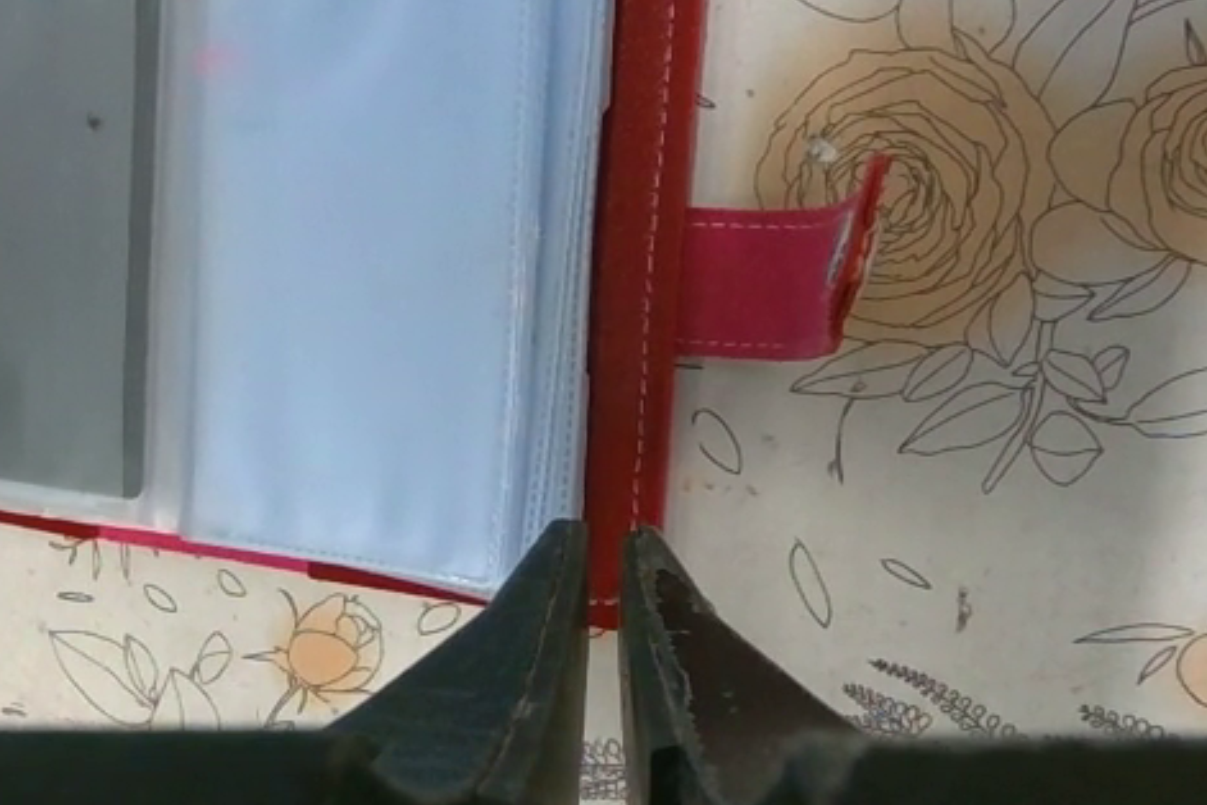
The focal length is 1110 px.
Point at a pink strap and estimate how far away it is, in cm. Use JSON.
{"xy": [775, 260], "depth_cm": 15.8}
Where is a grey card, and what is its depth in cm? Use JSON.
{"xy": [26, 37], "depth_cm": 18.4}
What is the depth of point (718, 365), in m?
0.163
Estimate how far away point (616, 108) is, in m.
0.158
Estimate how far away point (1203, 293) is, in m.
0.143
